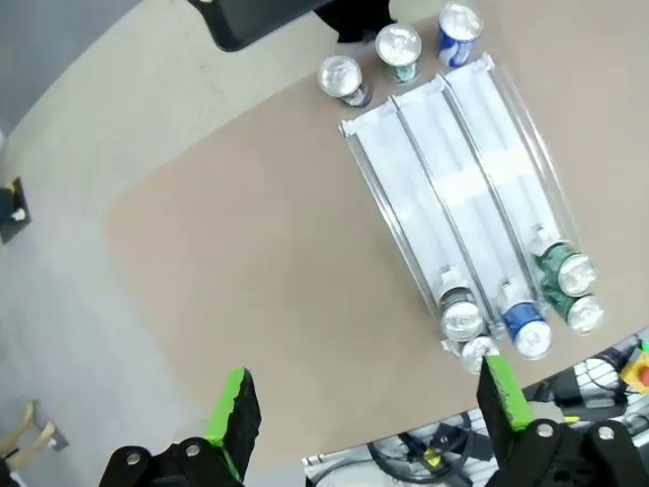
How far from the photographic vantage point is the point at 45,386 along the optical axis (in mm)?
2109

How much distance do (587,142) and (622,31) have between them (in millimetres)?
209

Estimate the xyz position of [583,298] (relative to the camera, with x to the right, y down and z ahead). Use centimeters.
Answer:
(31.3, 6.4, 42.3)

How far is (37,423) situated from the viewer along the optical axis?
7.322 ft

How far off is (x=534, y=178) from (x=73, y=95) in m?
2.04

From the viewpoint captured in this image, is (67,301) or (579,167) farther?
(67,301)

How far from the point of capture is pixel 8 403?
2.30 m

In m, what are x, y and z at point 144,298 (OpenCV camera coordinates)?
(-0.343, 0.102, 0.725)

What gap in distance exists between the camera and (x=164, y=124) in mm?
1606

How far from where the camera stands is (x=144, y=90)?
1.60 m

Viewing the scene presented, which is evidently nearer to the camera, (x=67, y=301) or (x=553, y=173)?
(x=553, y=173)

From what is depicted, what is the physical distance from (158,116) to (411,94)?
1.39 metres

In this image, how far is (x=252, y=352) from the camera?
69.2 centimetres

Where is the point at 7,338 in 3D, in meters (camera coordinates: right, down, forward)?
(-2.145, 0.611, 2.124)

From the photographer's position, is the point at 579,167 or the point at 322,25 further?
the point at 322,25

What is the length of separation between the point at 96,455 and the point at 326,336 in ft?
7.95

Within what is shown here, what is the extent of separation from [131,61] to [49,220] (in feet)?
3.09

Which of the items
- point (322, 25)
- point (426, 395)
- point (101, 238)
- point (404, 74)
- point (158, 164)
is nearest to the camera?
point (404, 74)

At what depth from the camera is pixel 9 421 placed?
7.731ft

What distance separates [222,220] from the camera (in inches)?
25.86

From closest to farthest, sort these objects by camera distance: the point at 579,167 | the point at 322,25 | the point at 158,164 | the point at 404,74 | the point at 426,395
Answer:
1. the point at 404,74
2. the point at 579,167
3. the point at 426,395
4. the point at 322,25
5. the point at 158,164

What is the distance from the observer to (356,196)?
0.60 m

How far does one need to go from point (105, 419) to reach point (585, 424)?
2.36m
